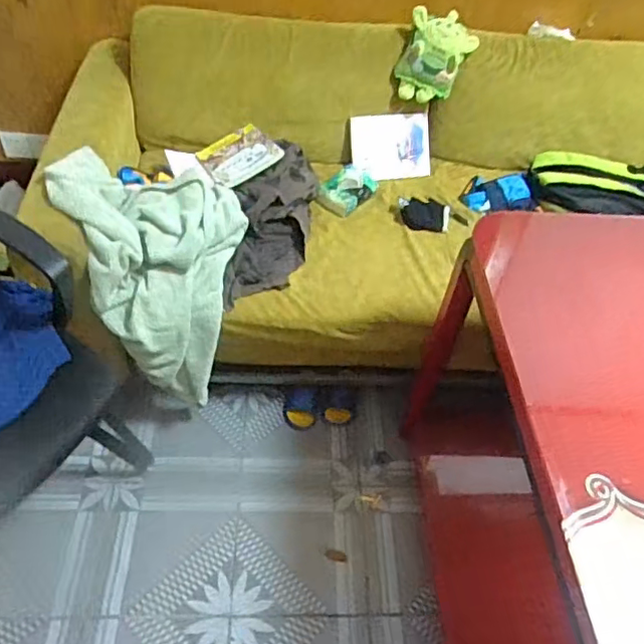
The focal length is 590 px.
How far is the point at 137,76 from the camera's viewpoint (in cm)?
167.3

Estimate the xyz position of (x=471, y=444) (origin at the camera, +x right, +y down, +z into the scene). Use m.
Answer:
(0.373, 0.305, 1.472)

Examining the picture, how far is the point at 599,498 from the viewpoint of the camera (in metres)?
0.743

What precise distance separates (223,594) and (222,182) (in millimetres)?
948

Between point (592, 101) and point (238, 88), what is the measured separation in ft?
3.192

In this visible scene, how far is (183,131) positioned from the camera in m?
1.644

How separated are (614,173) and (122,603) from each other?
1.646 metres

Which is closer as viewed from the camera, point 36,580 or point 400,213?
point 36,580

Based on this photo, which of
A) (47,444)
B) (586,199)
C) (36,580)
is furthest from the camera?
(586,199)

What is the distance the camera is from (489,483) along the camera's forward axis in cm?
132.2

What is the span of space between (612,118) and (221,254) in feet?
3.729

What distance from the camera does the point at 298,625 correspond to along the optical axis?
1.288m

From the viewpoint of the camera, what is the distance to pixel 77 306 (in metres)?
1.321

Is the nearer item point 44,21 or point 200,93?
point 200,93

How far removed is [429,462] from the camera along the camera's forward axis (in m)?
1.462

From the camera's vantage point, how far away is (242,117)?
162.3 cm

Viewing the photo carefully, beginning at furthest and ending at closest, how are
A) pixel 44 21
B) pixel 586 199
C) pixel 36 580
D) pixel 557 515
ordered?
1. pixel 44 21
2. pixel 586 199
3. pixel 36 580
4. pixel 557 515

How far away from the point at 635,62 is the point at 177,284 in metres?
1.343

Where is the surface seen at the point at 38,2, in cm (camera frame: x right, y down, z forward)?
(-83.4, -94.1, 175.6)

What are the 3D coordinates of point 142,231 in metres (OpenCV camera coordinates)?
(-0.391, -0.197, 1.296)

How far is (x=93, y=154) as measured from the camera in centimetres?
143.9

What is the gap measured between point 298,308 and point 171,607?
0.702 m

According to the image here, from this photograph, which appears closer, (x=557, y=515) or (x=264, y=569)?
(x=557, y=515)
